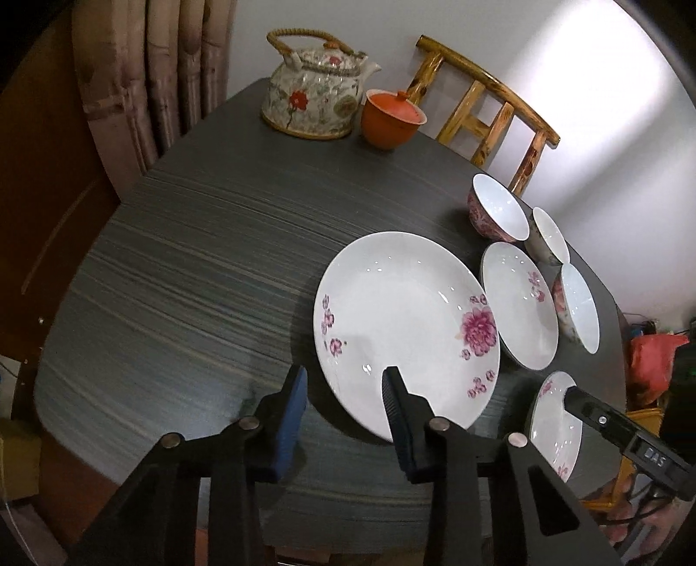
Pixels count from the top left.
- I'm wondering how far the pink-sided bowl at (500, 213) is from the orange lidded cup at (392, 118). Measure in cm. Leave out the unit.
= 21.4
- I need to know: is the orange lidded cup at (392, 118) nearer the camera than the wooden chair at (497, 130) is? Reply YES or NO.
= YES.
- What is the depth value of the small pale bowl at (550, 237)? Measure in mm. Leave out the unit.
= 365
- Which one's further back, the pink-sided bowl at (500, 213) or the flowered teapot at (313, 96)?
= pink-sided bowl
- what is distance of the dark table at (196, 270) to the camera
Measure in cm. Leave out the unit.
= 19.8
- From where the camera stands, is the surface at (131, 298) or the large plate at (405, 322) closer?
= surface at (131, 298)
